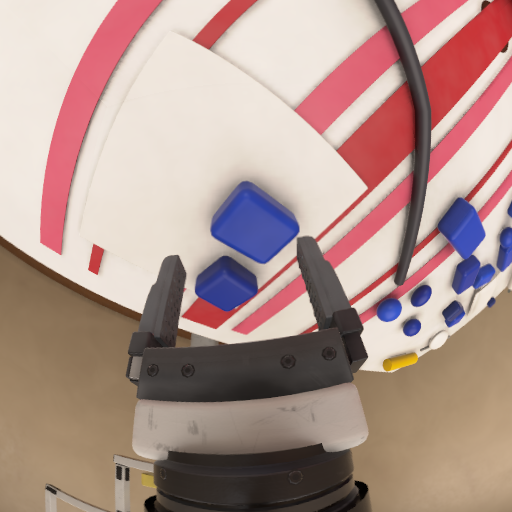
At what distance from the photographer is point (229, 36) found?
0.306 feet

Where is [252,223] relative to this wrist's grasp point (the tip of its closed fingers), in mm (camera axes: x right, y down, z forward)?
(8, -24, 29)

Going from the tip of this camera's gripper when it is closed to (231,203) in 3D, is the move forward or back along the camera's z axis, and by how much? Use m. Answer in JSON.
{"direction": "forward", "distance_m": 0.023}

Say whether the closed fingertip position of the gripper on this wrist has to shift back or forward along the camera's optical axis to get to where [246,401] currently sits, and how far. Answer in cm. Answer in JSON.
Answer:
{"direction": "back", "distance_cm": 7.7}

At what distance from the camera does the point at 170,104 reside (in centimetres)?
11.7

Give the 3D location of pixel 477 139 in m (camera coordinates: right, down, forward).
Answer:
(0.254, -0.133, 0.134)

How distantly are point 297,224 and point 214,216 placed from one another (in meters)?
0.066

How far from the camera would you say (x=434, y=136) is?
0.462ft

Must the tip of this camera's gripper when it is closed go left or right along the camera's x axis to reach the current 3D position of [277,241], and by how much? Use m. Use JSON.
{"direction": "right", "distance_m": 0.027}

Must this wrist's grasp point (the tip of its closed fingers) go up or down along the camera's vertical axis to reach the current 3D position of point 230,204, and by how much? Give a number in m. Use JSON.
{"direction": "up", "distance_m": 0.037}

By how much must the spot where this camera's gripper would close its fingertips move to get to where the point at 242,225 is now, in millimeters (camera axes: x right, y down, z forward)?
(0, -22, 30)

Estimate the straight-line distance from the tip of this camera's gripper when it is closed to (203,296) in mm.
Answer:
96

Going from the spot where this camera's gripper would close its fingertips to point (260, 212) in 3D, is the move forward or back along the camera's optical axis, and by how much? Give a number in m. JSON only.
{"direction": "forward", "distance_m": 0.024}

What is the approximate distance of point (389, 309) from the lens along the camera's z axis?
276 millimetres

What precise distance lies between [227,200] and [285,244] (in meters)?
0.057

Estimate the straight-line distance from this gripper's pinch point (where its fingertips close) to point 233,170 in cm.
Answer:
6.9

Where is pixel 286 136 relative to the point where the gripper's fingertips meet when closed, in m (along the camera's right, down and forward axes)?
(0.032, -0.085, 0.011)

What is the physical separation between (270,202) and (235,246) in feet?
0.144

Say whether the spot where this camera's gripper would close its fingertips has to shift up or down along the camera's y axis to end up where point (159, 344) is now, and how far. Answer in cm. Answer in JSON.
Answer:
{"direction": "down", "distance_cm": 3.9}

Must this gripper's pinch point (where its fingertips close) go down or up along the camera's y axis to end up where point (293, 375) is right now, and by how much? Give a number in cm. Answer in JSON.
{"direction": "down", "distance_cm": 3.5}
